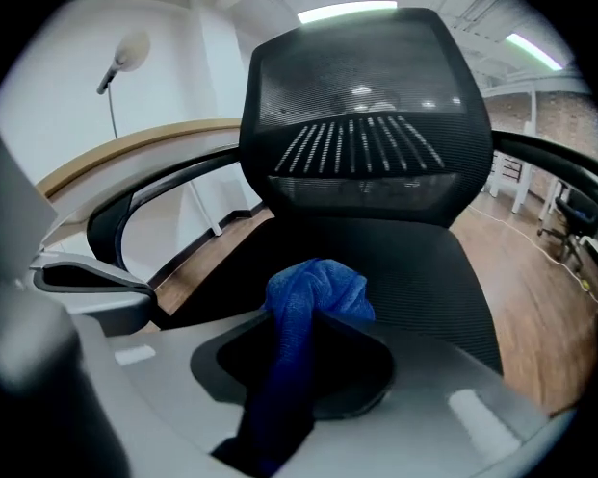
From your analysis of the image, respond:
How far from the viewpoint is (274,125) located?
26.3 centimetres

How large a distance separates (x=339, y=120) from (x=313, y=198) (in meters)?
0.17

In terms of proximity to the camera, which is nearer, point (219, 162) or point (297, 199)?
point (219, 162)

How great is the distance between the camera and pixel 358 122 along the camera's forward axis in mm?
212

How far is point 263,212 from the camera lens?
1.68 meters

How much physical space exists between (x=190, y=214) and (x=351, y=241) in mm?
1448

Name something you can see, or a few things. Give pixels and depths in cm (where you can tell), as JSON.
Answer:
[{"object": "mesh backrest", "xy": [367, 121]}, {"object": "seat", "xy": [425, 275], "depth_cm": 18.2}, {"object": "cloth", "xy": [314, 294], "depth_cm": 10.0}]

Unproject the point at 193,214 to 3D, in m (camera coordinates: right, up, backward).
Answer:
(-1.003, 0.232, -1.195)

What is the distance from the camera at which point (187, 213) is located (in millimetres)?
1141

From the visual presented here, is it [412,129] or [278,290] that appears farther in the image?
[412,129]

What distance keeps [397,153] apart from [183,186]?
1503mm

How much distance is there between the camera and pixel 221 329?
61 millimetres

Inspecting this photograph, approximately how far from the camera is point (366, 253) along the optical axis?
0.813 ft

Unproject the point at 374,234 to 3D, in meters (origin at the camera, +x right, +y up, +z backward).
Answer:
(0.155, 0.010, -0.282)

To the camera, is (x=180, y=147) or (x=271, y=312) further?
(x=180, y=147)

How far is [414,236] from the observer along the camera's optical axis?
0.25 metres

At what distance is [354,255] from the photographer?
0.25 m

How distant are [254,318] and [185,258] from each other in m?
1.52
